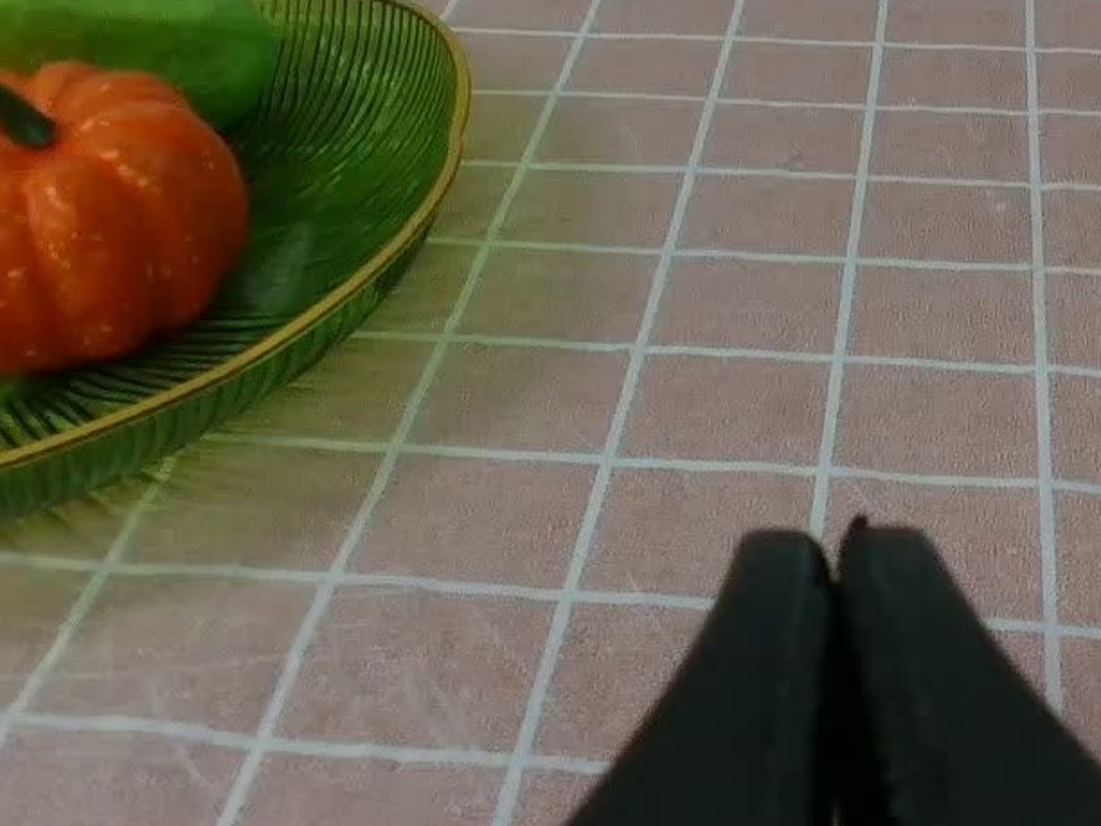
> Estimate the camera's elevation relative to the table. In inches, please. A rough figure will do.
10in
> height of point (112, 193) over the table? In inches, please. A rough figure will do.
2in
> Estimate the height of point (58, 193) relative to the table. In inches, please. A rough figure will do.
2in
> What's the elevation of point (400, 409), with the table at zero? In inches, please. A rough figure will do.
0in
